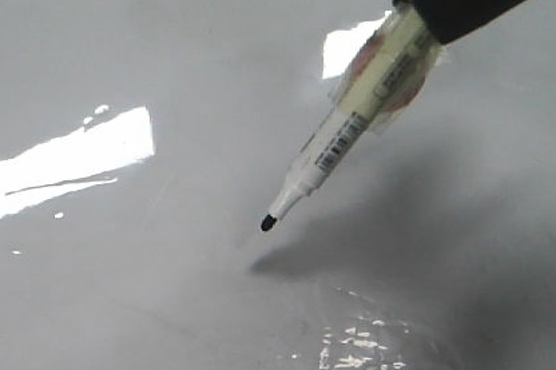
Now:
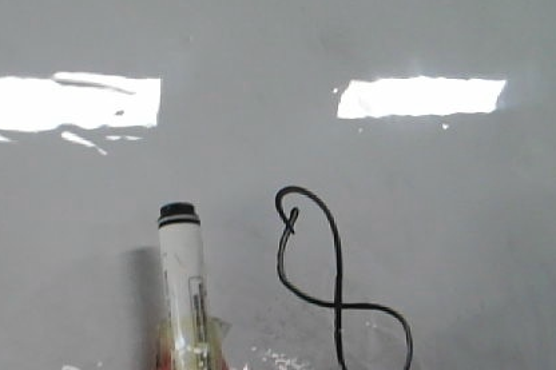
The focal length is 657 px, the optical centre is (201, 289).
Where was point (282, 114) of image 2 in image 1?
[220, 152]
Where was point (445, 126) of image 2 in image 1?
hidden
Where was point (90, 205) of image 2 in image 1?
[54, 319]
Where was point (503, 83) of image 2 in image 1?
hidden
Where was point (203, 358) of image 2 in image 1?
moved
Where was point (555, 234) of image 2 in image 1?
[547, 157]
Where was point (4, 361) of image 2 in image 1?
out of view
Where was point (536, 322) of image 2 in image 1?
out of view
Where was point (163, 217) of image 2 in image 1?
moved
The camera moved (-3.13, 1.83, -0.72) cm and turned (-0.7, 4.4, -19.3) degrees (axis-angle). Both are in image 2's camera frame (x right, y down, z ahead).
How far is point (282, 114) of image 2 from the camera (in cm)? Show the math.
Same point in image 1: (220, 152)
Lens distortion: small
Corrected for the turn = (220, 152) rotated by (0.7, -4.4, 19.3) degrees = (216, 150)
Parallax in x = 216 - 282 = -66 px
Pixels from centre = 216 - 201 = 15 px
Depth = (focal length * move right - pixels from centre * move ahead) / parallax = (657 * (-3.13) - 15 * (-0.72)) / (-66) = (-2056.41 - (-10.8)) / (-66) = -2045.61 / (-66) = 31.0 cm
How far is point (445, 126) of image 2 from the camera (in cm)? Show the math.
Same point in image 1: hidden, so can't triangulate
Depth: about 38.0 cm
